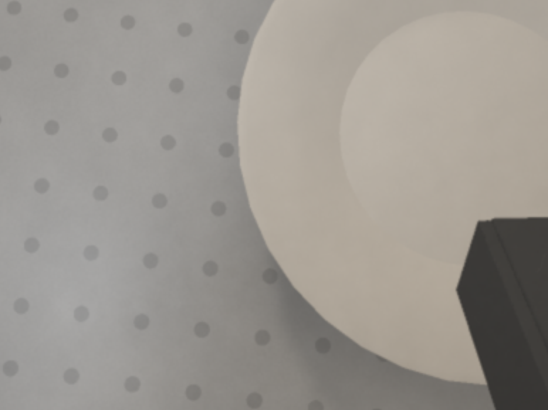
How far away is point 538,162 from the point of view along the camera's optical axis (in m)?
0.203

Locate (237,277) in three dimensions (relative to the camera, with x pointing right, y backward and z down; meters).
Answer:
(-0.012, -0.203, 0.024)

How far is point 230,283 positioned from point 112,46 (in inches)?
3.63

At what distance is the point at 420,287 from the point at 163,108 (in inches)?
4.12

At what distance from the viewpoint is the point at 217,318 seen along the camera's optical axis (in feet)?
0.663

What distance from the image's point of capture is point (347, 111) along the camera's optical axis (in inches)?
7.95

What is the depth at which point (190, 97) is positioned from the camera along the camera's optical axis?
20.5cm

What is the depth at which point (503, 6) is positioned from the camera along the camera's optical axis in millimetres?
203

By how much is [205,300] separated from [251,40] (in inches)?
3.59

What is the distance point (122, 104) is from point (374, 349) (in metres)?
0.116

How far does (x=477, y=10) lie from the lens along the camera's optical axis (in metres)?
0.204

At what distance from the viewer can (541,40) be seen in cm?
20.5

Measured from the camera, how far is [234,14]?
0.676ft

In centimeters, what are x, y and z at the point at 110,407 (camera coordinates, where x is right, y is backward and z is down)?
(-5.4, -20.0, 6.6)
